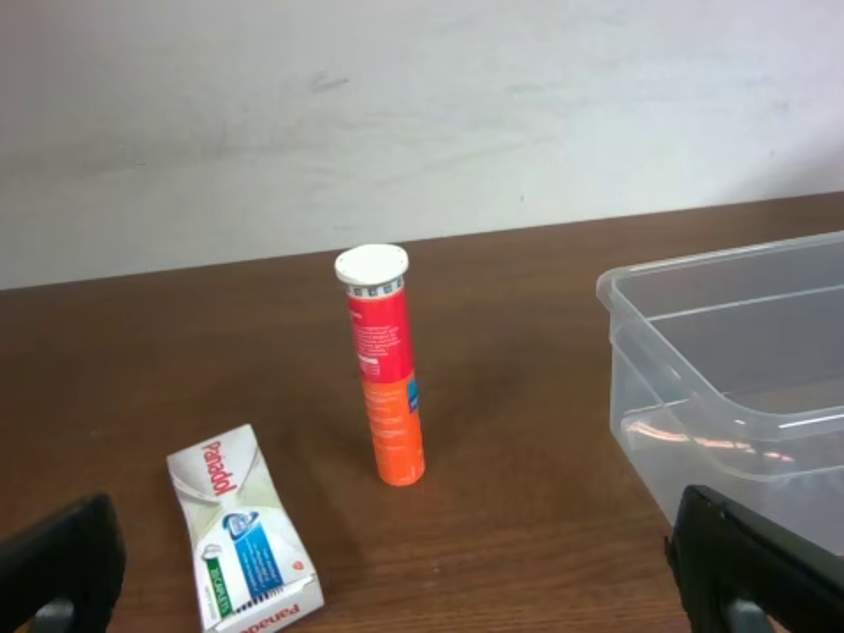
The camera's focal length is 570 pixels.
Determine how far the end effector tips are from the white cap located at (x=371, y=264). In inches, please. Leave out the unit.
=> 7.2
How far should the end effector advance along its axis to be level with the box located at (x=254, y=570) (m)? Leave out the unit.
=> 0.104
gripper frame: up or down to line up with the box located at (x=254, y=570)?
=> down
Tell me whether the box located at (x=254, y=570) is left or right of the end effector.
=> left
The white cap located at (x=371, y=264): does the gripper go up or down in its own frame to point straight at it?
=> down
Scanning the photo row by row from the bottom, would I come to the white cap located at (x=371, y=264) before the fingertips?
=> no
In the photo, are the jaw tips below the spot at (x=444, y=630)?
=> no
